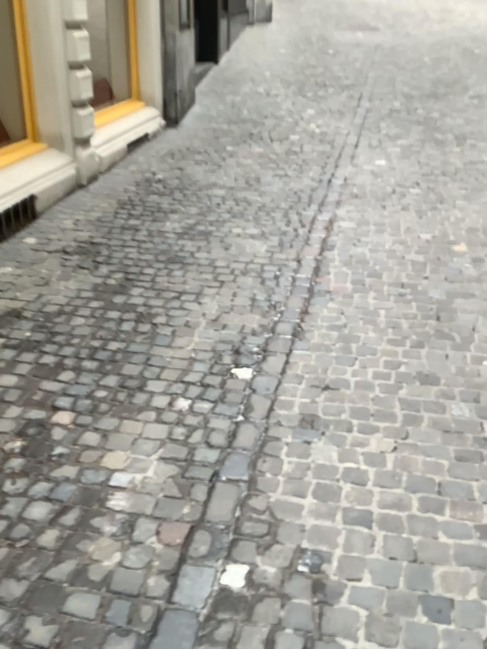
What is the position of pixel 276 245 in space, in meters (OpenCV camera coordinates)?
(0.20, -0.50, 4.42)

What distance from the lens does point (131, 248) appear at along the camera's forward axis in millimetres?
4398

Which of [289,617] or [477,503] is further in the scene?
[477,503]

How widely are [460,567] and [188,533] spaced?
0.82 metres

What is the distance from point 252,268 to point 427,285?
1.00 metres

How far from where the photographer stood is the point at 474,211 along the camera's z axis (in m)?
4.88

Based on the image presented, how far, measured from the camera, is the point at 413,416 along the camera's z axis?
2808 mm

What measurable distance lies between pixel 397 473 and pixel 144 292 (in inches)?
72.9

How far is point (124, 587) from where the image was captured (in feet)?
6.71

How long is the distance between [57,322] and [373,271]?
179 centimetres

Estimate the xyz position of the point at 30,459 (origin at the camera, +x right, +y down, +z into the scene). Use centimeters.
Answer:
(-77, 49, 256)

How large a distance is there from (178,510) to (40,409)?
0.83 meters

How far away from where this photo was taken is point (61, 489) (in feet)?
7.92

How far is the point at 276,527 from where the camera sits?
2.27 meters

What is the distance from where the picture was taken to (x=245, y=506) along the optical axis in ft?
7.73

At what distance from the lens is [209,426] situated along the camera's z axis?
2764 mm

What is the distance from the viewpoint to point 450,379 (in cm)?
306

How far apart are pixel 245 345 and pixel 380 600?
1546 millimetres

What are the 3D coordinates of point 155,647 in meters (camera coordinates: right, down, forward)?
(-0.23, 0.84, 1.87)
